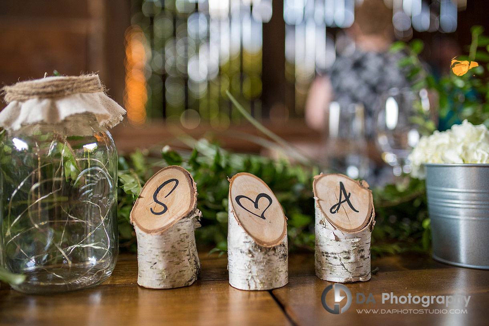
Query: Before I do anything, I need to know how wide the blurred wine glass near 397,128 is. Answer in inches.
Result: 2.7 in
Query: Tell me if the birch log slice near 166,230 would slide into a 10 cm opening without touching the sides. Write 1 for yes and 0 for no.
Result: 1
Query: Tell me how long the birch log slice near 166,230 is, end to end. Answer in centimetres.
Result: 12.9 cm
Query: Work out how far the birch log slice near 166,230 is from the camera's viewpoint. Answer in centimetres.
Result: 52.2 cm
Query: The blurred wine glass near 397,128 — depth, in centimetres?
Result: 84.9 cm
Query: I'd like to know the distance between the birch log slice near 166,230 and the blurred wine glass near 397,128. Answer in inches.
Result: 19.0 in
